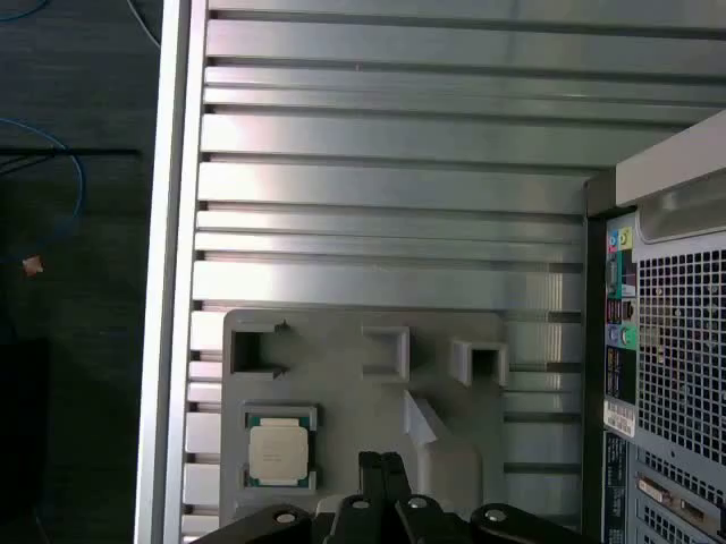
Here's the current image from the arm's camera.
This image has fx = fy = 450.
Quick one: depth of the surface at (81, 457)?
=> 46.1in
What's the camera's distance to the surface at (256, 101)?
=> 14.2in
what is distance of the surface at (520, 197) to the camera
=> 14.1in
